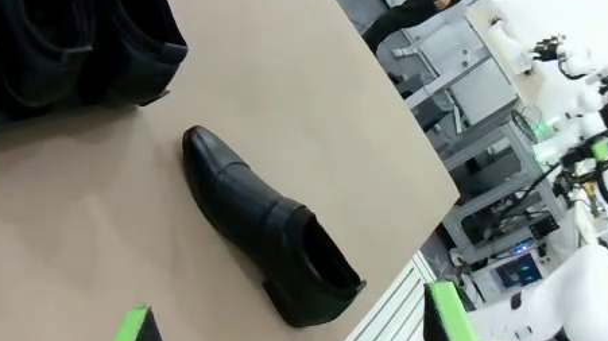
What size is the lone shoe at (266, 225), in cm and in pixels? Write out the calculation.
Actual size ≈ 27.0 cm
Opposite edges: (192, 128), (336, 316)
Size in the image = √((336 - 192)² + (316 - 128)²) = 237 px
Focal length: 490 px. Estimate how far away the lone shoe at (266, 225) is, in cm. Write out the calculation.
Distance from the camera = focal length × actual size / size in the image = 490 × 27.0 / 237 = 55.8 cm
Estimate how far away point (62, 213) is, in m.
0.435
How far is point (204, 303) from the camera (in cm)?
49.8
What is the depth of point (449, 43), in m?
3.580
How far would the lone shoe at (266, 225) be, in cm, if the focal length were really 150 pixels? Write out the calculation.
Distance from the camera = focal length × actual size / size in the image = 150 × 27.0 / 237 = 17.1 cm
